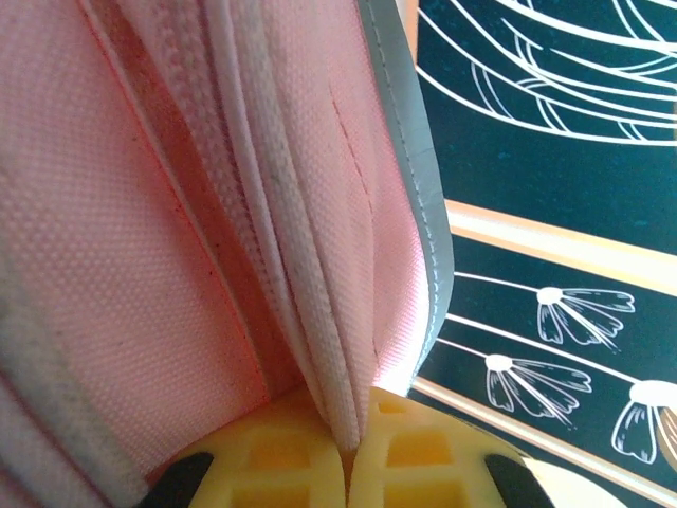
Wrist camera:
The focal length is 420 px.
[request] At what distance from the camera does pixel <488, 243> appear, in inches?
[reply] 17.9
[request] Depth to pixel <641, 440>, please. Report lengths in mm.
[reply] 507
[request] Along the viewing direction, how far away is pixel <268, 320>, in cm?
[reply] 7.5
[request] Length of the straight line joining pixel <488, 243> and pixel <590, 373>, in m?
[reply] 0.203
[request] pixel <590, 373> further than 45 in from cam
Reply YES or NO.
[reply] NO
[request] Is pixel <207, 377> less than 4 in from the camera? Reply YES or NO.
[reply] YES
